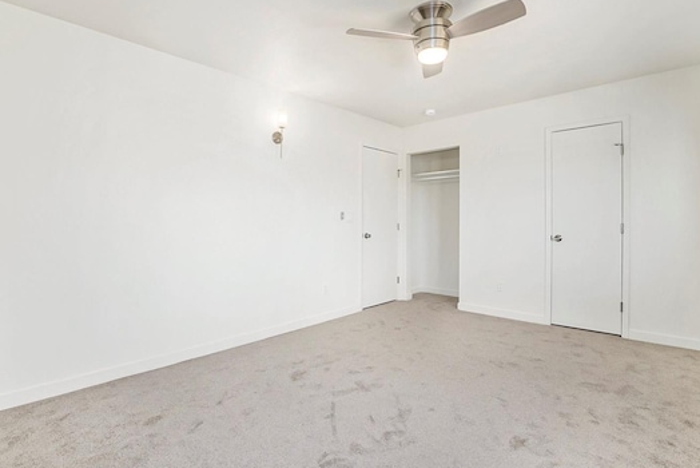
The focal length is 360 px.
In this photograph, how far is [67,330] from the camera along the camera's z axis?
2.52 meters

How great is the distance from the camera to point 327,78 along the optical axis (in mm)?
3477

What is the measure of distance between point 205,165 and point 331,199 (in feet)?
5.28

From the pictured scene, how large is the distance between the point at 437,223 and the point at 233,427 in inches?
183

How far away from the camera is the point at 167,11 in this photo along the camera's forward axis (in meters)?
2.39

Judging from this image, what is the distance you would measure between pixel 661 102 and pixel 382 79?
8.75 feet

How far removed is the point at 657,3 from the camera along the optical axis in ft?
7.64

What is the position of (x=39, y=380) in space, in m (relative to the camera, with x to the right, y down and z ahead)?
(-2.08, 0.98, 2.40)

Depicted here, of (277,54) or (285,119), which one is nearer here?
(277,54)

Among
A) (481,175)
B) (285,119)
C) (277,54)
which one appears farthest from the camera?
(481,175)

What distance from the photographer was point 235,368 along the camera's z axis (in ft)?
9.59

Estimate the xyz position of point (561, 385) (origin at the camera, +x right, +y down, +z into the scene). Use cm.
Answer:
(151, 108, 265)

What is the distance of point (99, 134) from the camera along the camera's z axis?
2639 millimetres

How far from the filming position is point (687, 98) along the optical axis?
3388 mm

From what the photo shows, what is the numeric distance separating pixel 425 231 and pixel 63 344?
499 centimetres

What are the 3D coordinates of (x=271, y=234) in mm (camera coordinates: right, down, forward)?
(-817, 6, 3762)

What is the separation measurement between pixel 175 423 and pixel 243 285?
152cm

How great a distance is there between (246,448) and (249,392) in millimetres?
634

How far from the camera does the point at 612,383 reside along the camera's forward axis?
2.70 m

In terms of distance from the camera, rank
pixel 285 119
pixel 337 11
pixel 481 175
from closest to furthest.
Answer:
1. pixel 337 11
2. pixel 285 119
3. pixel 481 175

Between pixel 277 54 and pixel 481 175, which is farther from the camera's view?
pixel 481 175

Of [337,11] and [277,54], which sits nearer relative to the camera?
[337,11]

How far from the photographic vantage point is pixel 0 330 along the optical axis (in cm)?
227
